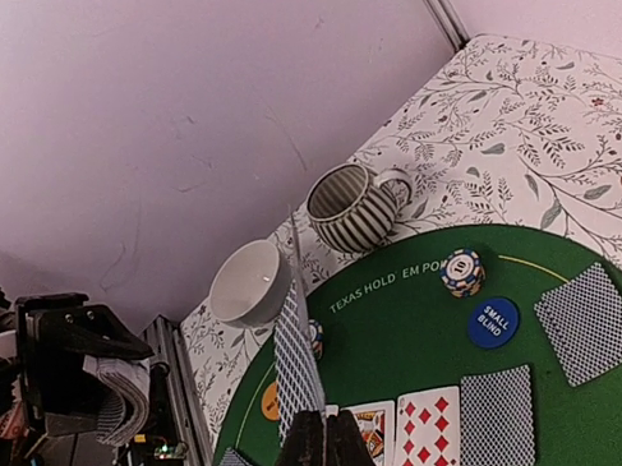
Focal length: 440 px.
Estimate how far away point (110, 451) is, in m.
0.565
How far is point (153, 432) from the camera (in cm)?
51.6
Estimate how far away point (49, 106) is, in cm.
53.1
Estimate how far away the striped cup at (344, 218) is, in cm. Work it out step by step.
True size: about 9.7 cm
Endpoints: (327, 244), (375, 173)
Size in the image = sqrt((375 - 327)^2 + (244 - 173)^2) = 86 px
Distance = focal length * true size / size in the image = 440 * 9.7 / 86 = 49.6 cm
